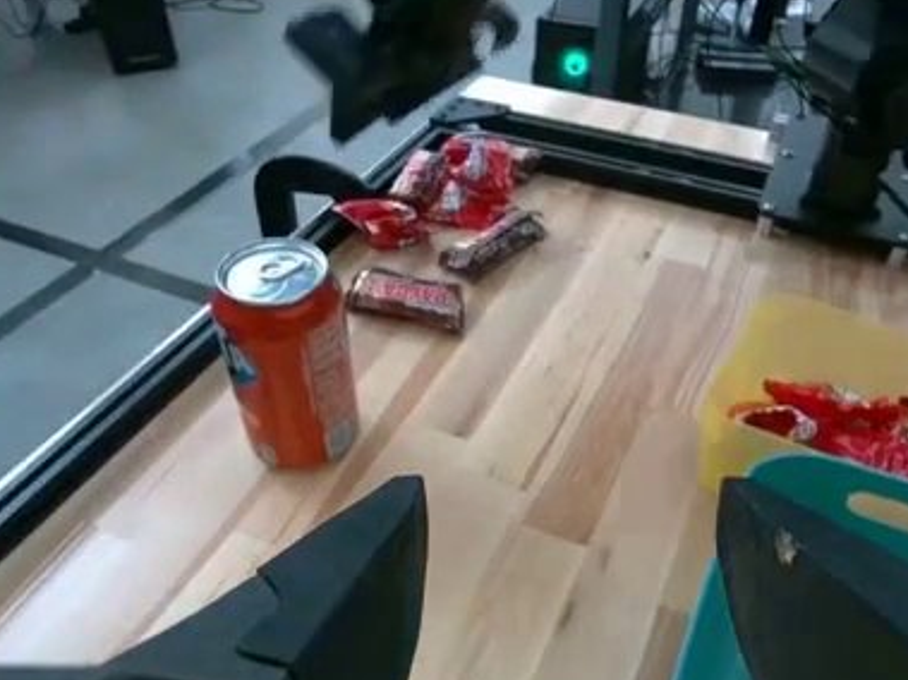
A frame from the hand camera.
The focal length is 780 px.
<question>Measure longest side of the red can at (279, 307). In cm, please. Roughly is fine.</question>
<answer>I make the red can at (279, 307) about 13 centimetres.</answer>
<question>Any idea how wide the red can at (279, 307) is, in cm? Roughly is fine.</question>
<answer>About 6 centimetres across.</answer>
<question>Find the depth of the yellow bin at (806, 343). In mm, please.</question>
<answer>I'd say 477 millimetres.</answer>
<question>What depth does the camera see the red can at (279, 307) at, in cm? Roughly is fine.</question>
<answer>The camera is 37 centimetres from the red can at (279, 307).</answer>
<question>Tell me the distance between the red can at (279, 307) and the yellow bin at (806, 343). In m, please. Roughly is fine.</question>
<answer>My estimate is 0.31 metres.</answer>
